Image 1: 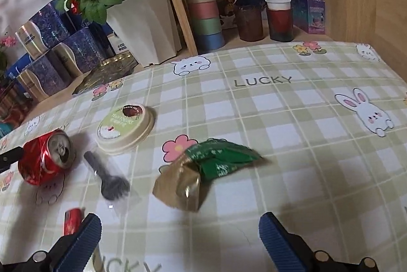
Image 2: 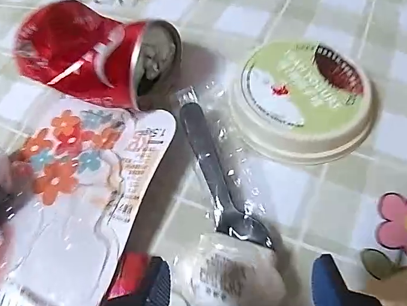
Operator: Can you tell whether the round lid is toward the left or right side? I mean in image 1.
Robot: Left
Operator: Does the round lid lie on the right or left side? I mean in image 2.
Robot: Right
